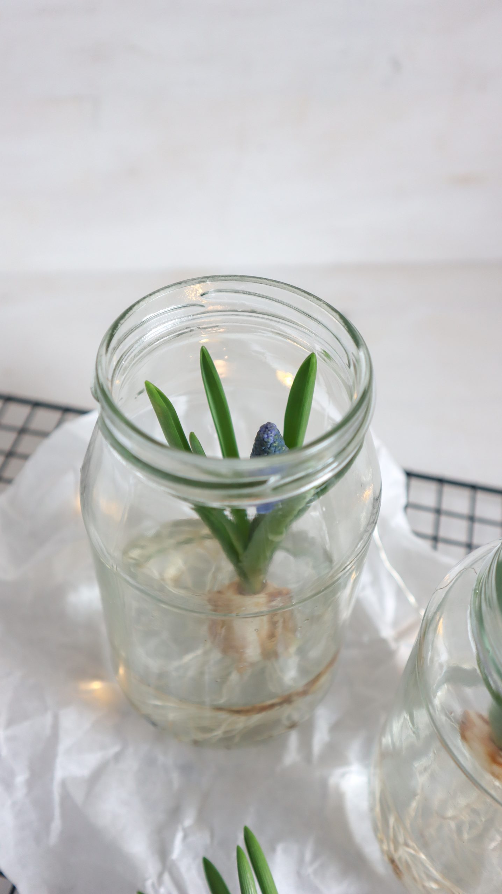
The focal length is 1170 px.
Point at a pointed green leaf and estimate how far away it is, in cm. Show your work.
Pixel: (217, 405)
Edge pixels: (202, 345), (232, 456)
Apparent size = √((232 − 202)² + (456 − 345)²) = 115 px
Actual size ≈ 3.2 cm
Depth = focal length × actual size / apparent size = 1170 × 3.2 / 115 = 32.6 cm
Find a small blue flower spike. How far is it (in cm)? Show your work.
Pixel: (267, 448)
Edge pixels: (264, 514), (269, 422)
Apparent size = √((269 − 264)² + (514 − 422)²) = 92 px
Actual size ≈ 2.4 cm
Depth = focal length × actual size / apparent size = 1170 × 2.4 / 92 = 30.5 cm
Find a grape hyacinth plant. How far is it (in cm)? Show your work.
Pixel: (267, 442)
Edge pixels: (204, 346), (259, 591)
Apparent size = √((259 − 204)² + (591 − 346)²) = 251 px
Actual size ≈ 6.8 cm
Depth = focal length × actual size / apparent size = 1170 × 6.8 / 251 = 31.7 cm
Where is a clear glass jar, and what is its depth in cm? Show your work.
Pixel: (164, 498)
Edge pixels: (221, 741), (235, 276)
Apparent size = √((235 − 221)² + (741 − 276)²) = 465 px
Actual size ≈ 13.7 cm
Depth = focal length × actual size / apparent size = 1170 × 13.7 / 465 = 34.5 cm
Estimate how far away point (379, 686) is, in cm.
38.9
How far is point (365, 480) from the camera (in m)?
0.340
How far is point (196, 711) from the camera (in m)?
0.354
